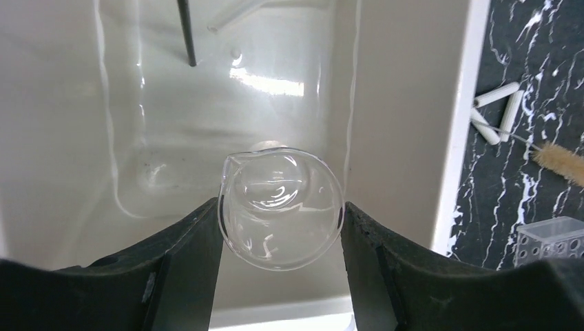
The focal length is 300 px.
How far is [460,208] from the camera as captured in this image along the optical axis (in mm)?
336

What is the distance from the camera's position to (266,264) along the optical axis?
0.136 metres

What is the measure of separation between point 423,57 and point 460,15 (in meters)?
0.026

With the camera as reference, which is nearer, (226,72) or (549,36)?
(226,72)

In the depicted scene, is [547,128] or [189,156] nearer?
[189,156]

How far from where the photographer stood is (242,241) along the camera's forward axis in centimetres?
13.5

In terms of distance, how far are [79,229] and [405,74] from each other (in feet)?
0.679

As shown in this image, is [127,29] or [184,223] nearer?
[184,223]

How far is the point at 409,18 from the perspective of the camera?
167 mm

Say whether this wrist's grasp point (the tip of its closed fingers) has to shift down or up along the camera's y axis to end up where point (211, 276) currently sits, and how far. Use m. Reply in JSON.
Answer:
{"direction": "down", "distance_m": 0.025}

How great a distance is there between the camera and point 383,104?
0.195m

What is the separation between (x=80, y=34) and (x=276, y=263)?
17.7 centimetres

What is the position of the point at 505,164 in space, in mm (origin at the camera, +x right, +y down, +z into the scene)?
(249, -5, 335)

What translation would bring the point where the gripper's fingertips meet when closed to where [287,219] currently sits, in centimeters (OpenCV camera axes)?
(0.3, 0.7, -0.4)

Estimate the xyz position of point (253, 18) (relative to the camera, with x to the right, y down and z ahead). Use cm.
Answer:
(-2.7, -12.4, 24.5)

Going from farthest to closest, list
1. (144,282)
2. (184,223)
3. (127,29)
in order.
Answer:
1. (127,29)
2. (184,223)
3. (144,282)

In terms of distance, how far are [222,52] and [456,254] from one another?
13.43 inches

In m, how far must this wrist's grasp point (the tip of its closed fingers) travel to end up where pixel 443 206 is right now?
0.083

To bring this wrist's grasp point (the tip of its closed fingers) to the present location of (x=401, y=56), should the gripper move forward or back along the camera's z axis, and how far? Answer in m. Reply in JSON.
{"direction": "forward", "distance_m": 0.026}

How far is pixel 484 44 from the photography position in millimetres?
296

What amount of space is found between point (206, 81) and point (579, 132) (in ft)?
1.391

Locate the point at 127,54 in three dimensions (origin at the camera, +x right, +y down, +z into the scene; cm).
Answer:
(-12.2, -8.7, 22.5)

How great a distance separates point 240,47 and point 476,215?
317mm

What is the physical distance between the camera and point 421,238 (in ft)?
0.531

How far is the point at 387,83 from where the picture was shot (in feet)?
0.622

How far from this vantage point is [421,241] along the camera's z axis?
162 millimetres

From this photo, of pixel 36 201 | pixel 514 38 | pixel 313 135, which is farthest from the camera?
pixel 514 38
